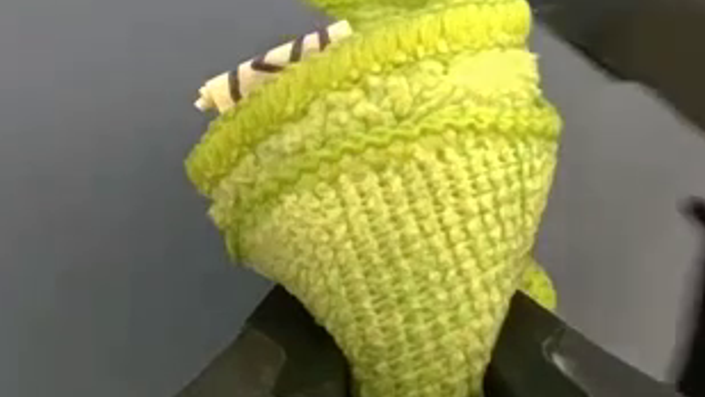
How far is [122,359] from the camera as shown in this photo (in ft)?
0.440

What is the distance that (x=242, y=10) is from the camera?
0.472 ft

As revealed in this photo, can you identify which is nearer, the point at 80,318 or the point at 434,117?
the point at 434,117

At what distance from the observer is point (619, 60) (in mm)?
108

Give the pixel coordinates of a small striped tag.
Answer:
(272, 67)

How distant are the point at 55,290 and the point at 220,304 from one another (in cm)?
3.2

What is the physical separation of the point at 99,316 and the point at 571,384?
0.301 feet

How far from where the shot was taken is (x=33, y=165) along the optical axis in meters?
0.123

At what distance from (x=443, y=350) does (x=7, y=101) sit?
3.42 inches

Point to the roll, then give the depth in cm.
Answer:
(395,217), 7.5 cm

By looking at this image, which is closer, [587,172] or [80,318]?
[80,318]

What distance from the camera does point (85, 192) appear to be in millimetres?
129

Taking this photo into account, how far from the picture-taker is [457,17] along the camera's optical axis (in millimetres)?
79

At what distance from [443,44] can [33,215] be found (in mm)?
81

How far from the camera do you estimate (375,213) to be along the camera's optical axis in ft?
0.246

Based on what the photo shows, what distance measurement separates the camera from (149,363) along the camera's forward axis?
0.450 feet

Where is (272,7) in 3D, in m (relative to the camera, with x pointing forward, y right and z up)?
(0.147, -0.016, 0.039)

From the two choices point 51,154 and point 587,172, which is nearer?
point 51,154

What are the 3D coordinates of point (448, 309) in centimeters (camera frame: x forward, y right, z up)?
(7.5, 0.9, -1.1)
